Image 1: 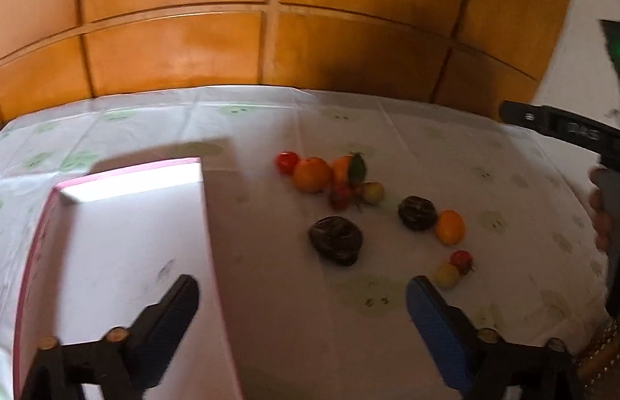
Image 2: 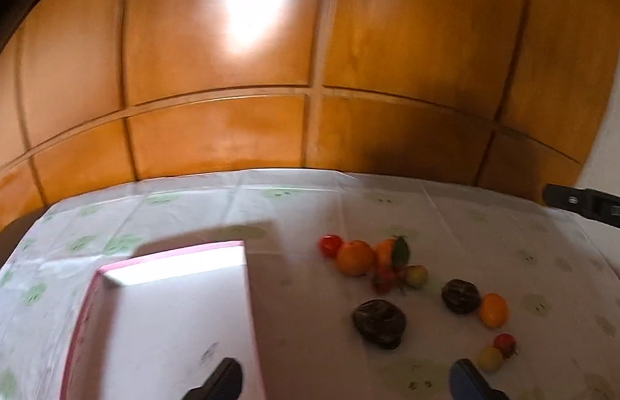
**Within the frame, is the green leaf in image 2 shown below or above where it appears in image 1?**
below

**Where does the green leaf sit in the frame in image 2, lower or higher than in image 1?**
lower

